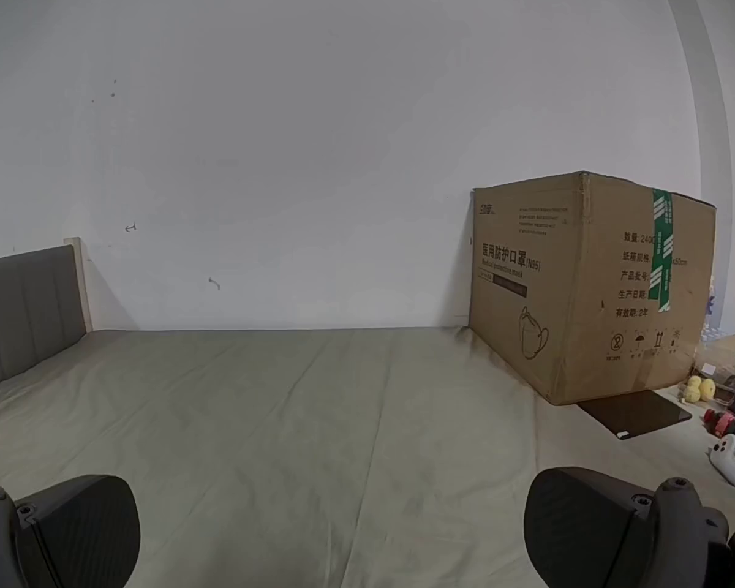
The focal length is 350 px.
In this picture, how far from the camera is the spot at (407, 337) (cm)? ~111.8 centimetres
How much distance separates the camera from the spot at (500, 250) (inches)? ~38.8 inches
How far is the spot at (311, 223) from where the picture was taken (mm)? ~1150 millimetres
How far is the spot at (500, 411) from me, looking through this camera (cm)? ~66.8 centimetres
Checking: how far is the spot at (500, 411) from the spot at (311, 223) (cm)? ~82.5 centimetres
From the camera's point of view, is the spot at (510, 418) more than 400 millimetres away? yes
